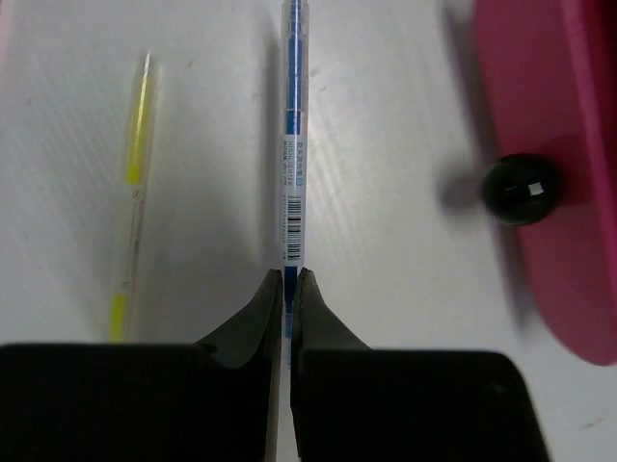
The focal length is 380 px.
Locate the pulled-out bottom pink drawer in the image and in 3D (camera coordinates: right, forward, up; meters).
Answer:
(546,265), at (0.115, 0.181, -0.014)

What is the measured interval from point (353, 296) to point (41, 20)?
0.572ft

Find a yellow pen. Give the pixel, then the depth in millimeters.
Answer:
(135, 192), 162 millimeters

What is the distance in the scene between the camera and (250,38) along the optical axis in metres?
0.158

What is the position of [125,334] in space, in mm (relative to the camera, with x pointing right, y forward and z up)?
(-83, 171, -45)

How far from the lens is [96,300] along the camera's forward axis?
0.549 ft

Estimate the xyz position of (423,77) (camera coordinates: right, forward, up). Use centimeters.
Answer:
(5.3, 17.2, 7.3)

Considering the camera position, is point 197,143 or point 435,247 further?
point 435,247

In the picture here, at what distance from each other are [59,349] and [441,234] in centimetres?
17.8

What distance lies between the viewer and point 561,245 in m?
0.166

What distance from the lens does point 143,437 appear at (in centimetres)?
2.9

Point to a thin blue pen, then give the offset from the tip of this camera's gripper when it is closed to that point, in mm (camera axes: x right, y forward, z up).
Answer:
[292, 144], offset (0, -12, 50)

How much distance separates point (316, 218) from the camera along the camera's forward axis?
176mm

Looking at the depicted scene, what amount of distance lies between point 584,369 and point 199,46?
266mm

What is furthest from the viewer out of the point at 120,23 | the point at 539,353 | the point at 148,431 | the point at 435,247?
the point at 539,353

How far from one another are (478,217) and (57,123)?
195mm

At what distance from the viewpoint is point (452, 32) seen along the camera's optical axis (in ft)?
0.558

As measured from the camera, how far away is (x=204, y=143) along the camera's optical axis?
16.3cm

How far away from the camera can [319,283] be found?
182 mm

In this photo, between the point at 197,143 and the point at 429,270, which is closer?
the point at 197,143
